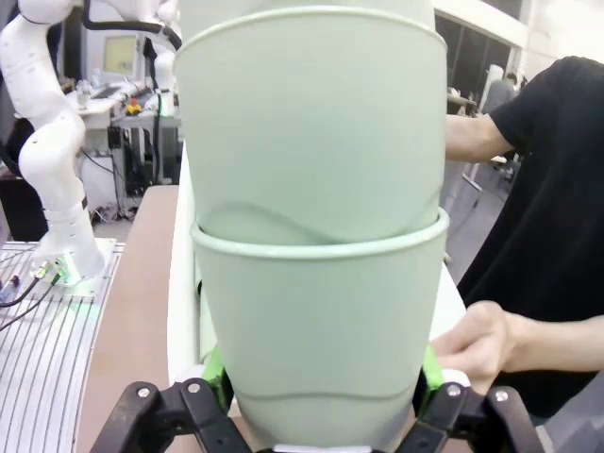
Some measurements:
Straight-line distance, the spot at pixel (x=156, y=123) to the spot at pixel (x=539, y=44) (centimetres)? Digits only. 622.0
How much extra depth does the spot at pixel (x=156, y=123) have over the spot at pixel (x=429, y=406) (centimetres)? Digits only. 187.7
Which is closer to the camera if you compare the spot at pixel (x=416, y=383) and the spot at pixel (x=347, y=147)? spot at pixel (x=347, y=147)
I'd like the distance from the camera to the spot at pixel (x=209, y=188). Report lengths in centimetres. Digits only. 7.7
More than 200 cm between the camera and the spot at pixel (x=539, y=44)? Reply YES or NO. YES.
Find the distance between the spot at pixel (x=248, y=79) and the camera. Report lengths in centimetres. Digits only. 6.3
